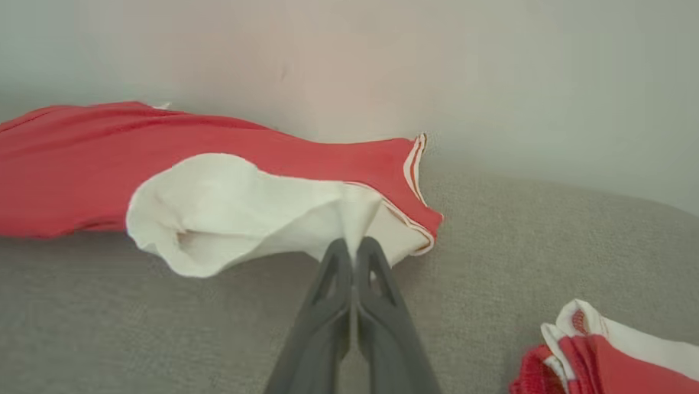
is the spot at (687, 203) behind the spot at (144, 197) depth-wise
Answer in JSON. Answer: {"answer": true}
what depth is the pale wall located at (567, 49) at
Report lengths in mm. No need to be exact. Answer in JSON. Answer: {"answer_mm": 382}
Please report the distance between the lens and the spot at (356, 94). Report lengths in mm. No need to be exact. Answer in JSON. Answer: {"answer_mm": 475}
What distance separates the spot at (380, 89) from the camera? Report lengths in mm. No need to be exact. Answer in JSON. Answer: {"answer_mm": 464}
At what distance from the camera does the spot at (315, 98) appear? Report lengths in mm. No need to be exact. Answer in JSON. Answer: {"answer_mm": 494}
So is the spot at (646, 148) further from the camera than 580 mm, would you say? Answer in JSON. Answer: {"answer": false}
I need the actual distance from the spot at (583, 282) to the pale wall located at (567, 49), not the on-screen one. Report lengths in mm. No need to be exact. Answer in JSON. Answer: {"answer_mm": 251}
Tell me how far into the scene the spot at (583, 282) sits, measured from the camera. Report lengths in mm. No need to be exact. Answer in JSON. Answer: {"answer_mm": 257}
